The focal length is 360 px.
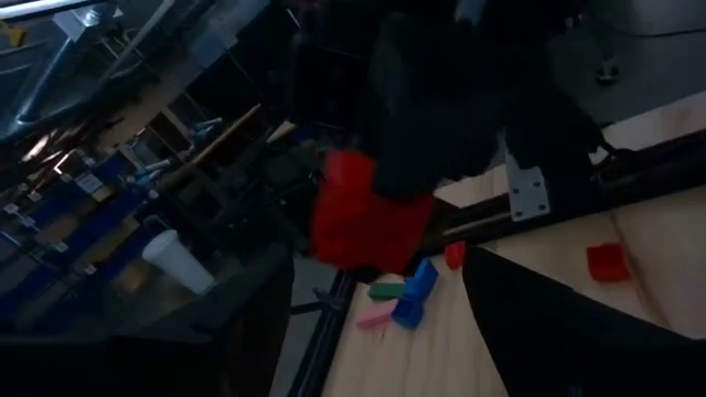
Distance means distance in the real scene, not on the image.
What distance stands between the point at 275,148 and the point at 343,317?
3.123 metres

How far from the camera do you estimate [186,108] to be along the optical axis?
430.5 cm

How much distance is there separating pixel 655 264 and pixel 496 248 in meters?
0.179

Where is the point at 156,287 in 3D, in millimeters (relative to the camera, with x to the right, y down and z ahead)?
(-2140, 920, 3806)

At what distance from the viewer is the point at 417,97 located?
0.125m

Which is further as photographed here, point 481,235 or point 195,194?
point 195,194

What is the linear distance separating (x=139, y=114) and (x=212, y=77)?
1.254 meters

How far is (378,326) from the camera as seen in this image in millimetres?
524

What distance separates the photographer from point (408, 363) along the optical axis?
0.445 meters

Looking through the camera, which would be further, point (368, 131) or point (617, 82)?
point (617, 82)

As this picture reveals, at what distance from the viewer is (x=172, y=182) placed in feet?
10.570

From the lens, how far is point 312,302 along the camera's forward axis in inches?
88.35

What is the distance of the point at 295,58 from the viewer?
0.185m

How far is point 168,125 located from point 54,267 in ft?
6.224

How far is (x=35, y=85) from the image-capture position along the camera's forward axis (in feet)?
12.662

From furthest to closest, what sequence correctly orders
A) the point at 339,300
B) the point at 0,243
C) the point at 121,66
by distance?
the point at 121,66 > the point at 0,243 > the point at 339,300

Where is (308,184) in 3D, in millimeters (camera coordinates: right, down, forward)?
(-316, -114, 2407)

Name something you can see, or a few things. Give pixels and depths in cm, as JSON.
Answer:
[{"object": "red block", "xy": [359, 215], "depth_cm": 10.5}]
